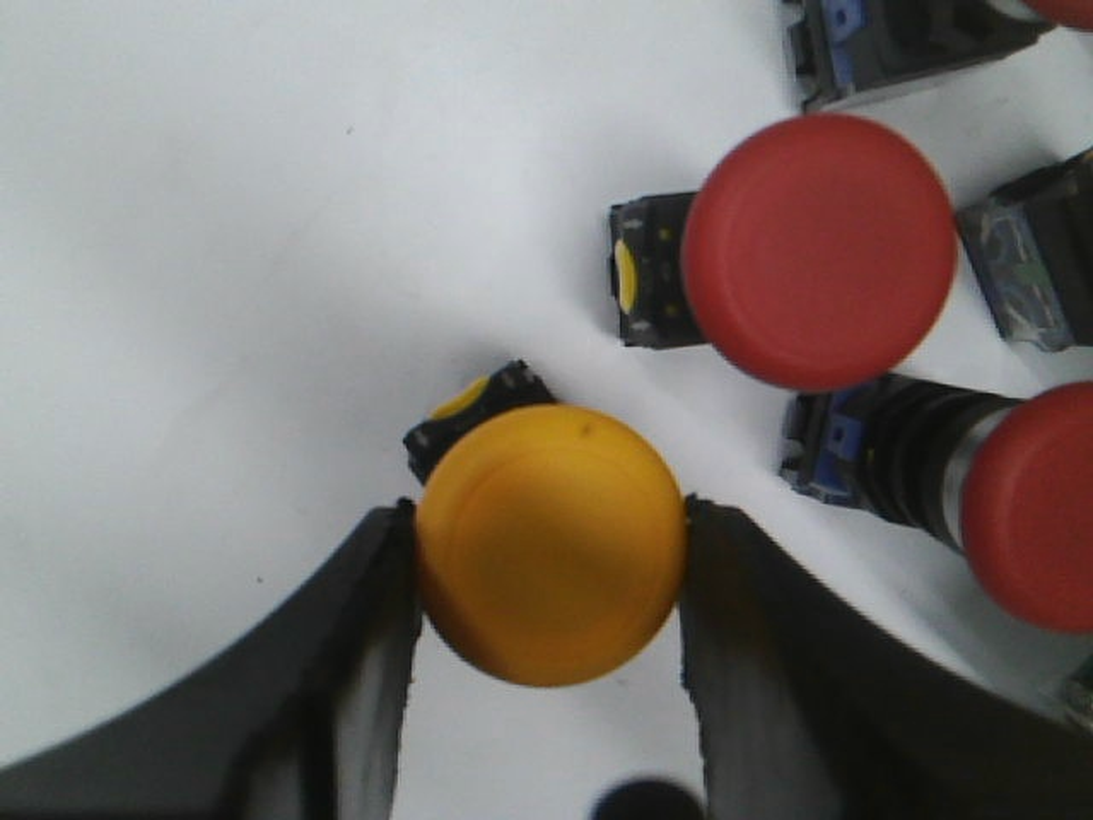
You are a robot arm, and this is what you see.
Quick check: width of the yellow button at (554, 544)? 3.7 cm
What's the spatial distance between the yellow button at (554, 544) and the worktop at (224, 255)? 10.7 cm
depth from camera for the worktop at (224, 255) 17.9 cm
